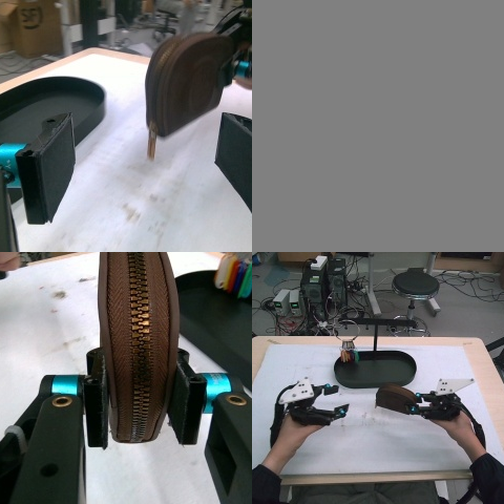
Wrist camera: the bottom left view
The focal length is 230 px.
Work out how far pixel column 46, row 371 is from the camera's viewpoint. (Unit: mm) 264 mm
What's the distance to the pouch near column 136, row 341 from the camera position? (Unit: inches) 3.5 in
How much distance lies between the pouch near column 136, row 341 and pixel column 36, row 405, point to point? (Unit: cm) 4.4 cm
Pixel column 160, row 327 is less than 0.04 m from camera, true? No
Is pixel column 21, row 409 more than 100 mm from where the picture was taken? Yes
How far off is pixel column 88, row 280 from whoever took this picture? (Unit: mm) 431 mm
